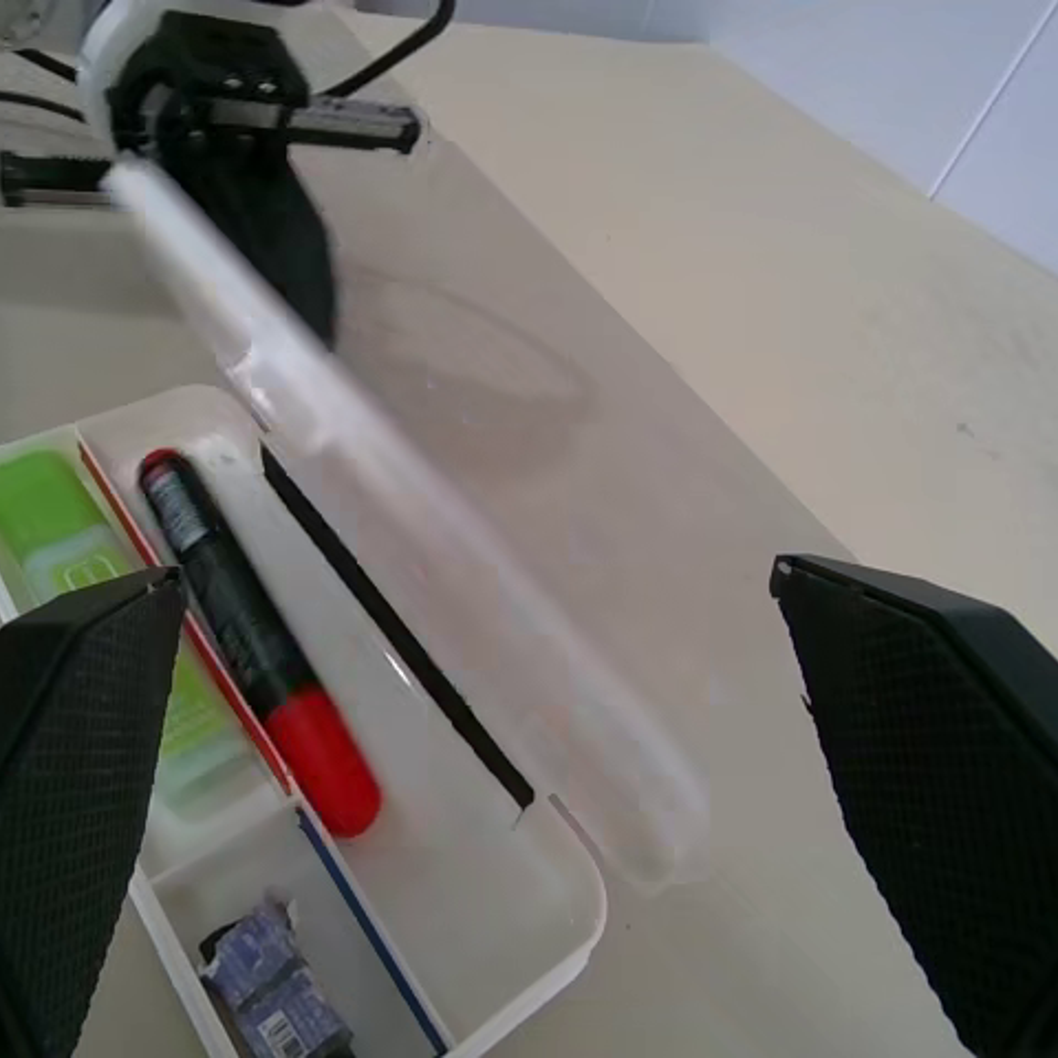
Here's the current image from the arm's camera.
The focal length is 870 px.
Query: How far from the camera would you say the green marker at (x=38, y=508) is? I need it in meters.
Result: 0.26
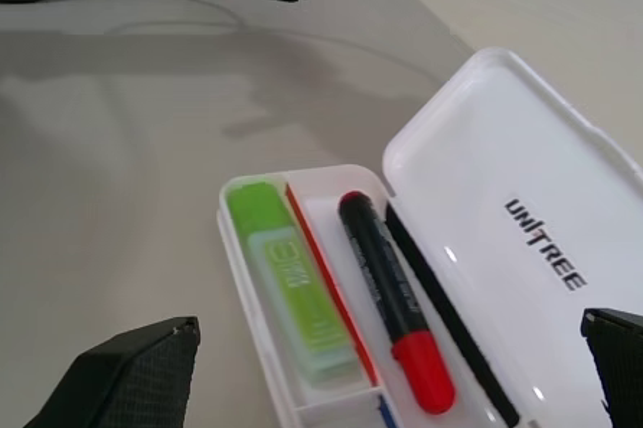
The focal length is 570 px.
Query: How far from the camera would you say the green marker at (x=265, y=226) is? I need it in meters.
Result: 0.27
